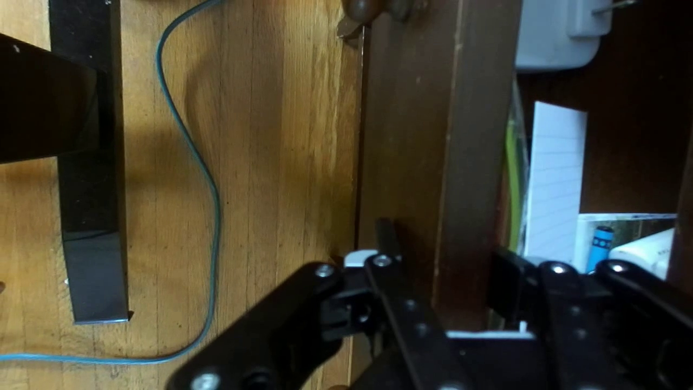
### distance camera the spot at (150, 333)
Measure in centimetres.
About 73.4 centimetres from the camera.

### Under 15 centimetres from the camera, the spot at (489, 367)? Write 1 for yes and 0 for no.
1

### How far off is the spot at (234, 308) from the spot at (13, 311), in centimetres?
I get 36.1 centimetres.

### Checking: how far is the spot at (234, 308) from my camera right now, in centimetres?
It's about 76.3 centimetres away.

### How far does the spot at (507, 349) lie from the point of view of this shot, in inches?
3.6 inches from the camera.

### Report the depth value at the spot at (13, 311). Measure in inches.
26.5 inches from the camera.

